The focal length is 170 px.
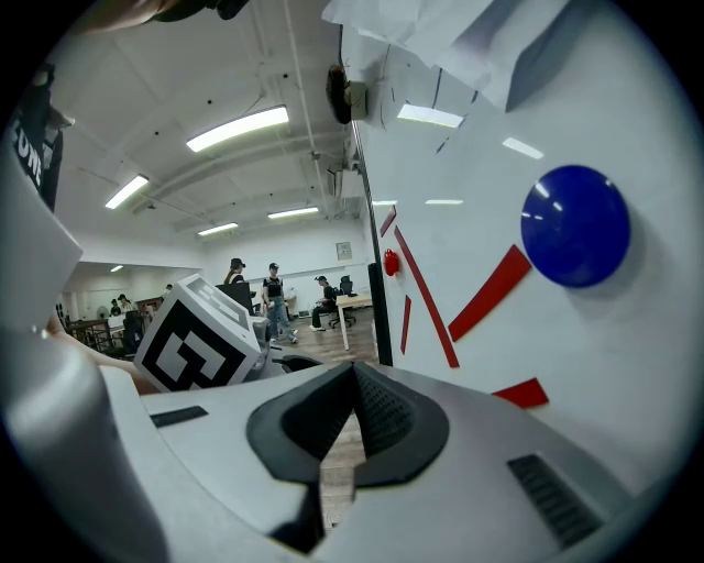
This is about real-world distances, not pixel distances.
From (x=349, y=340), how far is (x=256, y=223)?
376.6cm

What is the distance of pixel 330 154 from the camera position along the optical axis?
2.369 m

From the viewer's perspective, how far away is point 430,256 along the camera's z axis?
10.3cm

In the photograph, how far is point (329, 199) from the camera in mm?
3720

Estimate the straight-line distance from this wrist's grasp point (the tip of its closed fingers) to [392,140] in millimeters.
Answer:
185

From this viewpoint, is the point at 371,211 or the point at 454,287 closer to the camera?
the point at 454,287

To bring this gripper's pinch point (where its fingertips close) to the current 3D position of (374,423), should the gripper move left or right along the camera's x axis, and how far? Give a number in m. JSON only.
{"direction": "right", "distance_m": 0.018}

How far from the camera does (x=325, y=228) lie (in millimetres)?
4130

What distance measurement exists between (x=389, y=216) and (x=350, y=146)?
259.2 centimetres

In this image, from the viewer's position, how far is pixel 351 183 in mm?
2816

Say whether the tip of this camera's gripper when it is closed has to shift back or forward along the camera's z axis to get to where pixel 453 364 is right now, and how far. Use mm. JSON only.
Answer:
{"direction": "back", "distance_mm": 20}

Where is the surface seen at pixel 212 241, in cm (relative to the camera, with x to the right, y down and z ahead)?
(-404.9, -114.3, 383.7)

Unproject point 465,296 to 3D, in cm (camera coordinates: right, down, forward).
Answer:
(5.6, 0.8, 7.4)

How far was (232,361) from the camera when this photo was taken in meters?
0.074

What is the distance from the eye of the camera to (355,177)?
8.780ft

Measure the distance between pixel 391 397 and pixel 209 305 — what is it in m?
0.111

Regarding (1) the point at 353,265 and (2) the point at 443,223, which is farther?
(1) the point at 353,265

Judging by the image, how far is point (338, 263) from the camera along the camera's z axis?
165.84 inches

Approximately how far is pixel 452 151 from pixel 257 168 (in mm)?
3551

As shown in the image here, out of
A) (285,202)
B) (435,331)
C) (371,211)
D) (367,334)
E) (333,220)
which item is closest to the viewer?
(435,331)

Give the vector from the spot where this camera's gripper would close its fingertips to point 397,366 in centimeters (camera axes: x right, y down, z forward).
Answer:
(6.8, 6.7, 10.7)

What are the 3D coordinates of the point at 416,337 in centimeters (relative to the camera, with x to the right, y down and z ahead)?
(5.7, 5.1, 14.1)

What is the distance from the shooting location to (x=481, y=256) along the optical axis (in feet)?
0.199

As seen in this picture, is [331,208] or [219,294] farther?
[331,208]

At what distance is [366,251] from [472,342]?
4.236m

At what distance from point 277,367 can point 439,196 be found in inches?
6.96

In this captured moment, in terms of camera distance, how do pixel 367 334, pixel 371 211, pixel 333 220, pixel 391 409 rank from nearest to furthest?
pixel 391 409 → pixel 371 211 → pixel 367 334 → pixel 333 220
